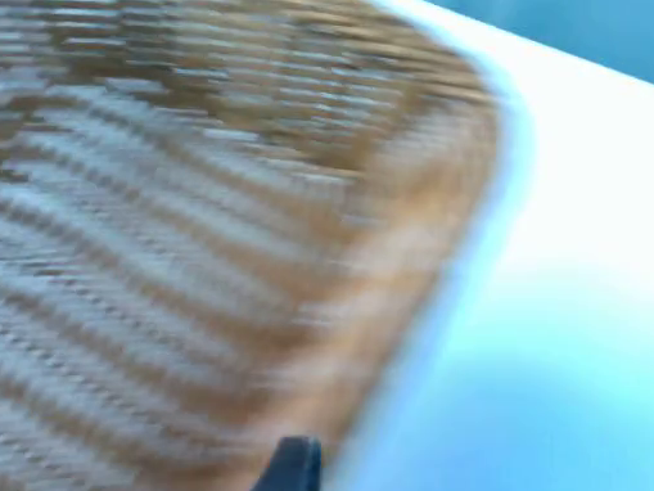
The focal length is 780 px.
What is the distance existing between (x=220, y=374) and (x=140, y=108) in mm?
161

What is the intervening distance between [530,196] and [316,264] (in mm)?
123

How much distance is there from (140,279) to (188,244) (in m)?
0.029

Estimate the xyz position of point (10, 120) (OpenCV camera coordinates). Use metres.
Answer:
(-0.171, -0.067, 0.437)

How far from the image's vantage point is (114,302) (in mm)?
390

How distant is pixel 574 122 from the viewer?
0.440 metres

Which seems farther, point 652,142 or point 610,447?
point 652,142

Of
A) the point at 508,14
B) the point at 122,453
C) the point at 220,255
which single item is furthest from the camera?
the point at 508,14

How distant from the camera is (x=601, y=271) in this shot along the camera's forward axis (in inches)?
15.76

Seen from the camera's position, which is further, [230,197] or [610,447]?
[230,197]

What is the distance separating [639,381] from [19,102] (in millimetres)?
356

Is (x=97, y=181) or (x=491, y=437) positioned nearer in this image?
(x=491, y=437)

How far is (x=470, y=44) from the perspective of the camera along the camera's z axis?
0.466 m

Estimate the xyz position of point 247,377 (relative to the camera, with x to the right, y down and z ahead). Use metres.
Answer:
(-0.037, 0.062, 0.367)

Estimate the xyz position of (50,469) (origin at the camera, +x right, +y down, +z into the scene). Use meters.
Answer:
(-0.124, 0.101, 0.353)

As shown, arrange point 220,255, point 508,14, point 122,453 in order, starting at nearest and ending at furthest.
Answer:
point 122,453 → point 220,255 → point 508,14

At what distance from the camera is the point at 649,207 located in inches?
16.32

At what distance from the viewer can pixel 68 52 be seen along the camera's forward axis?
449mm

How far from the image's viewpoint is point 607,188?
16.57 inches

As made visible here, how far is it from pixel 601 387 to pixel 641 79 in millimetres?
224

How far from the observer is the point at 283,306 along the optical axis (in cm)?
38.2

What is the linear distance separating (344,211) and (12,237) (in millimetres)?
170

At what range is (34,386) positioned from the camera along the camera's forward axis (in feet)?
1.222
